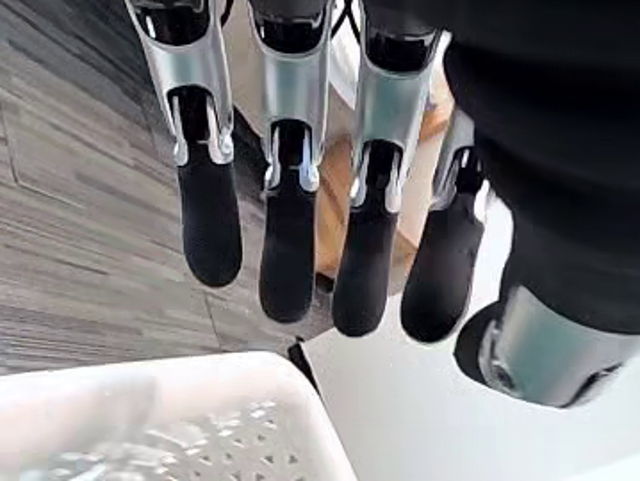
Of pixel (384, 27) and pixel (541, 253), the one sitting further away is pixel (384, 27).
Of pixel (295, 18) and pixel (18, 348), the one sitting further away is pixel (18, 348).
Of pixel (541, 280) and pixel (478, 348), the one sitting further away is pixel (478, 348).
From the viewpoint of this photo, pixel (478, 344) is 9.5 centimetres away.
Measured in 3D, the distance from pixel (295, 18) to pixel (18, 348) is 80.7 centimetres.
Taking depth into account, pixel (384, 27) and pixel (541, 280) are 6.8 centimetres apart.
